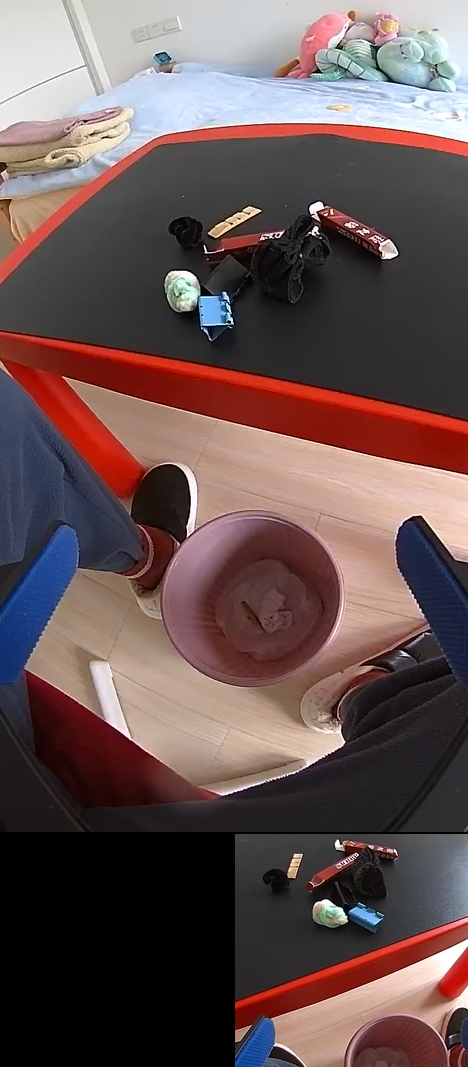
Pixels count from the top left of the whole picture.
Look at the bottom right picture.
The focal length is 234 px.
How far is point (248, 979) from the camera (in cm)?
19.5
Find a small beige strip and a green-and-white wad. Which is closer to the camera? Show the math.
Small beige strip: pixel (294, 866), depth ≈ 28.9 cm
Green-and-white wad: pixel (329, 914), depth ≈ 23.0 cm
Compare the depths: 23.0 < 28.9
Closer: green-and-white wad
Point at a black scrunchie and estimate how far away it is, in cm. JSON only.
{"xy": [276, 881], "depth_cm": 25.4}
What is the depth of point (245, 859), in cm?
29.7
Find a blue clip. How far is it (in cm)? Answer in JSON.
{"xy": [365, 918], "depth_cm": 23.1}
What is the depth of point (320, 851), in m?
0.320
